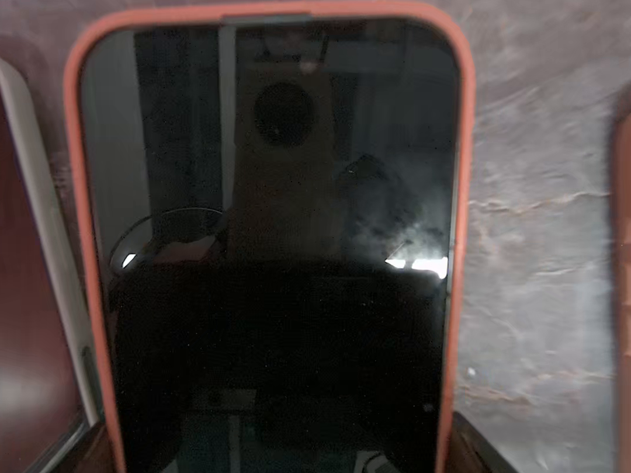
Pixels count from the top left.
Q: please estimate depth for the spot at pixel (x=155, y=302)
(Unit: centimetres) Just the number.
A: 7.7
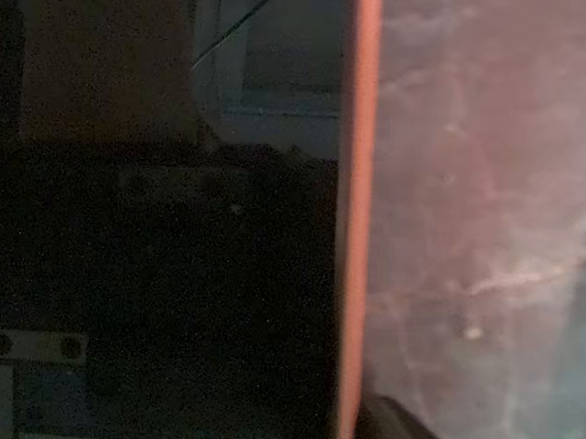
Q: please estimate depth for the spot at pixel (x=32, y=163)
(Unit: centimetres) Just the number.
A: 7.1
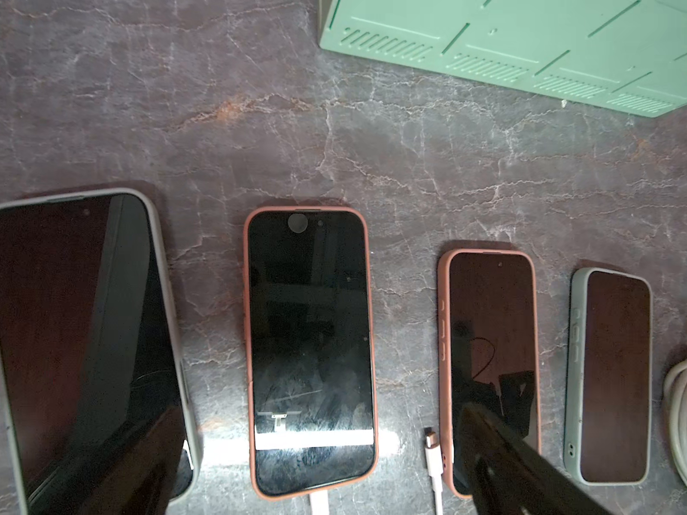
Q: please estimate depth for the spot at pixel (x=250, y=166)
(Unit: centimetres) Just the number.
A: 16.9
